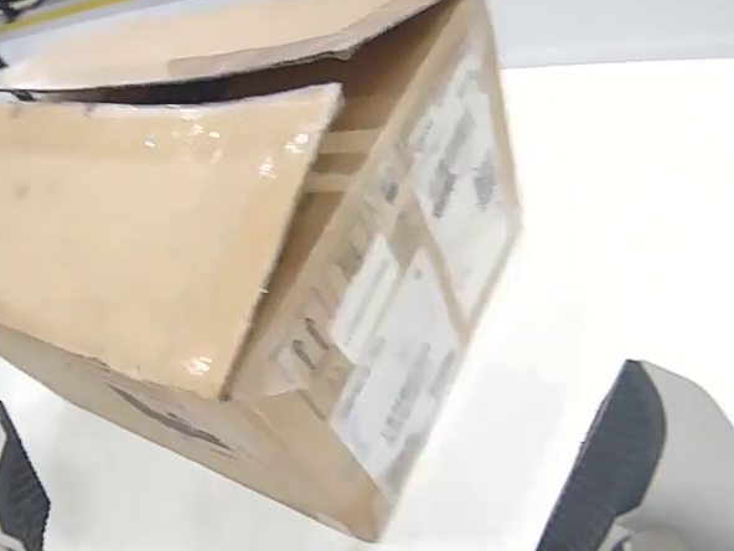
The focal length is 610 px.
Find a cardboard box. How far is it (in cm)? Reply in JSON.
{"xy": [241, 231], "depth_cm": 22.6}
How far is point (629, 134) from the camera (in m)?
0.401
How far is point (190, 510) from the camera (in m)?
0.385
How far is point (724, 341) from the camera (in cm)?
30.7
